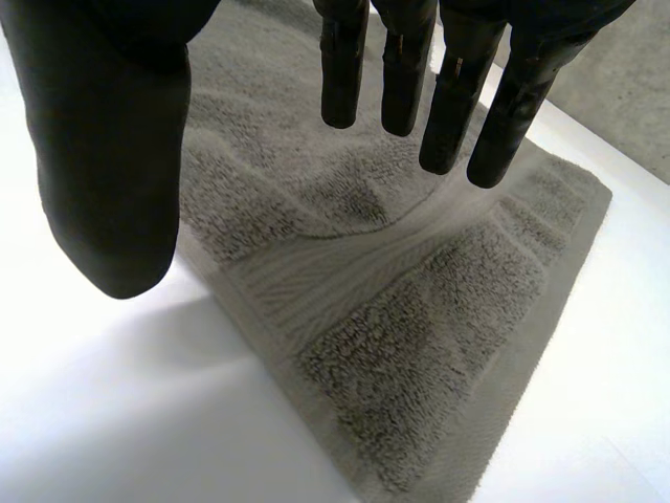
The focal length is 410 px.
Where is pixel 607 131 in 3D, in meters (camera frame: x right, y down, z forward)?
(0.411, -0.173, 0.607)

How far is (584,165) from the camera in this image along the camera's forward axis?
499mm

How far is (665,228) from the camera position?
0.447 meters

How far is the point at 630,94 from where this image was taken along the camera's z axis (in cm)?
57.7

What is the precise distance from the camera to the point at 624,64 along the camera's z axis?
0.578 m

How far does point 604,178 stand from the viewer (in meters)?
0.490

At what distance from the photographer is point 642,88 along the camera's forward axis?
1.860ft

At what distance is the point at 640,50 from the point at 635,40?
0.62 inches

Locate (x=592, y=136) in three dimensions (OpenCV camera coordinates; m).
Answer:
(0.380, -0.162, 0.595)

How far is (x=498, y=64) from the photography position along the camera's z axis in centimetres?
69.7

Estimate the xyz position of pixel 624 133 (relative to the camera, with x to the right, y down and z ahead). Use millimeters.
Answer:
(425, -166, 592)

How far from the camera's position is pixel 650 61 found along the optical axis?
55.5 cm

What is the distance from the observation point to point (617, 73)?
586 mm
